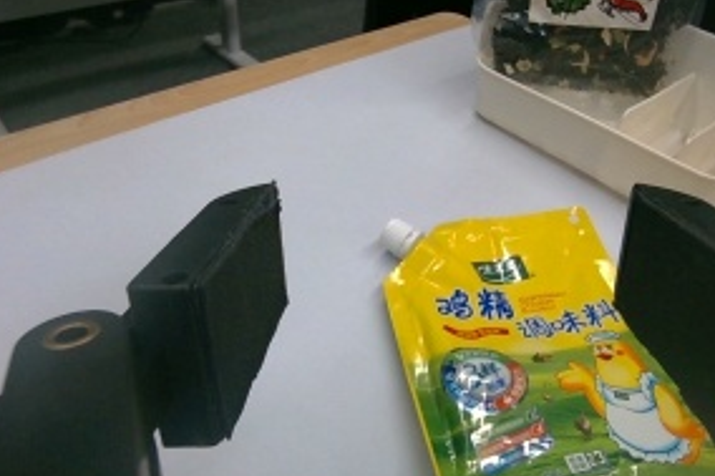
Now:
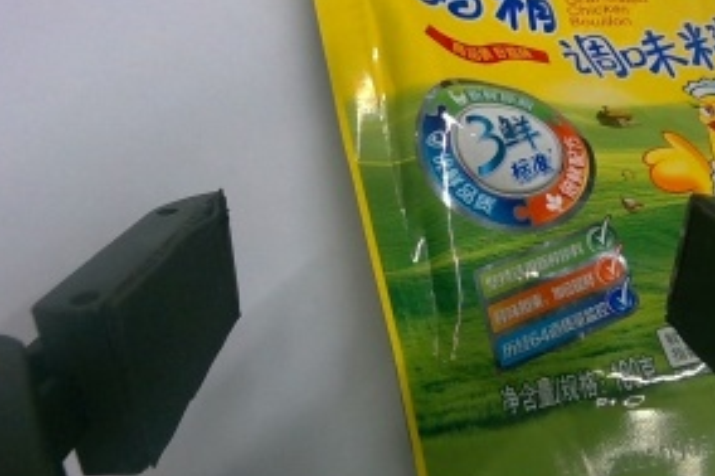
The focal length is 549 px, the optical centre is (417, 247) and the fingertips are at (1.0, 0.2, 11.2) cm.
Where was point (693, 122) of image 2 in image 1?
[588, 355]
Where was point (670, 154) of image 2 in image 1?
[571, 373]
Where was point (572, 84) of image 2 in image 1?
[521, 343]
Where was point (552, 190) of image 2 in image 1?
[507, 394]
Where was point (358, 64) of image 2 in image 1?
[413, 345]
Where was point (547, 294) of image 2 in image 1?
[507, 442]
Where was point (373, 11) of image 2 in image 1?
[418, 321]
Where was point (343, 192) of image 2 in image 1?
[407, 403]
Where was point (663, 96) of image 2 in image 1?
[572, 344]
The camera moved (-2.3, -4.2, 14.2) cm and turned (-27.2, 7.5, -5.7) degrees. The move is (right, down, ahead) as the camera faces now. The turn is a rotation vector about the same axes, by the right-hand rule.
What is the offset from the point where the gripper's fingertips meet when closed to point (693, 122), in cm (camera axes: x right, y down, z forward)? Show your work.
Same point in image 1: (588, 355)
Lens distortion: small
Corrected for the turn = (588, 355) rotated by (27.2, -7.5, 5.7) degrees = (514, 103)
Disparity in x = 514 - 693 = -179 px
Pixels from centre = 514 - 417 = 97 px
Depth = (focal length · move right - pixels from centre · move ahead) / disparity = (549 · (-2.3) - 97 · 14.2) / (-179) = (-1262.7 - 1377.4) / (-179) = -2640.1 / (-179) = 14.7 cm
Right of the camera = (x - centre x) · depth / focal length = (693 - 417) · 14.7 / 549 = 7.4 cm
Down from the camera = (y - centre y) · depth / focal length = (122 - 247) · 14.7 / 549 = -3.3 cm
From the fingertips = (right, down, depth) - fingertips = (7.4, -3.3, 14.7) - (1.0, 0.2, 11.2) = (6.4, -3.5, 3.5) cm
Between the fingers? no
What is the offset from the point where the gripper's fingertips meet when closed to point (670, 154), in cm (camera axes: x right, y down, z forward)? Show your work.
Same point in image 1: (571, 373)
Lens distortion: small
Corrected for the turn = (571, 373) rotated by (27.2, -7.5, 5.7) degrees = (495, 119)
Disparity in x = 495 - 670 = -175 px
Pixels from centre = 495 - 417 = 78 px
Depth = (focal length · move right - pixels from centre · move ahead) / disparity = (549 · (-2.3) - 78 · 14.2) / (-175) = (-1262.7 - 1107.6) / (-175) = -2370.3 / (-175) = 13.5 cm
Right of the camera = (x - centre x) · depth / focal length = (670 - 417) · 13.5 / 549 = 6.2 cm
Down from the camera = (y - centre y) · depth / focal length = (154 - 247) · 13.5 / 549 = -2.3 cm
From the fingertips = (right, down, depth) - fingertips = (6.2, -2.3, 13.5) - (1.0, 0.2, 11.2) = (5.2, -2.5, 2.3) cm
Between the fingers? no
